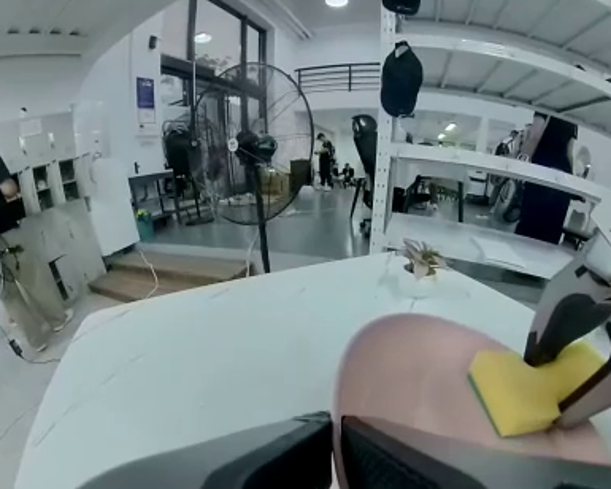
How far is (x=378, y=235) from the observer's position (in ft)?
3.220

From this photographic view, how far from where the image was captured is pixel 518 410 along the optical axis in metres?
0.101

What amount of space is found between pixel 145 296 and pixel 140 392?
6.506 feet

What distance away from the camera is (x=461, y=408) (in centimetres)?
12.6

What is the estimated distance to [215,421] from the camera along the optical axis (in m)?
0.164

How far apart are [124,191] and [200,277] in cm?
169.9

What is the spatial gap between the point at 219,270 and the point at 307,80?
6.206 metres

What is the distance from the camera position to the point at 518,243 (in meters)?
0.940

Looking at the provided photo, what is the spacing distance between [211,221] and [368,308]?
349.1 cm

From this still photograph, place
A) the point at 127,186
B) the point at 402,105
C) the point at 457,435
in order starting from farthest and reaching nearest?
1. the point at 127,186
2. the point at 402,105
3. the point at 457,435

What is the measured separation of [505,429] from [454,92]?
5.309 feet

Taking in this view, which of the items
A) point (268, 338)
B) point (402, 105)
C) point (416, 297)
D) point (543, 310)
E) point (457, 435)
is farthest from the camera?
point (402, 105)

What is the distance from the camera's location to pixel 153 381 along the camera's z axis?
0.206 m

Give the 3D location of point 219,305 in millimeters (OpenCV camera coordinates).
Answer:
(-132, 88, 348)

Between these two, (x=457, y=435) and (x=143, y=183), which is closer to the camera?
(x=457, y=435)

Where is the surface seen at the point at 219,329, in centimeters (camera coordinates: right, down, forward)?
(-11.4, 10.6, 29.2)

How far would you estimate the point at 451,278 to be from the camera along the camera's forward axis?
0.405 m

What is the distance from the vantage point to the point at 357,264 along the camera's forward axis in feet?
1.555

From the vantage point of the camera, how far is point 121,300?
186.7cm

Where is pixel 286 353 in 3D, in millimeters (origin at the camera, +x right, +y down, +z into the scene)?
(-23, 119, 245)

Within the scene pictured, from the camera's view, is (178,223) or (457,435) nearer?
(457,435)

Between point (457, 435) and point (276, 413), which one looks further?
point (276, 413)

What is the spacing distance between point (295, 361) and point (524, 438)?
0.220 meters
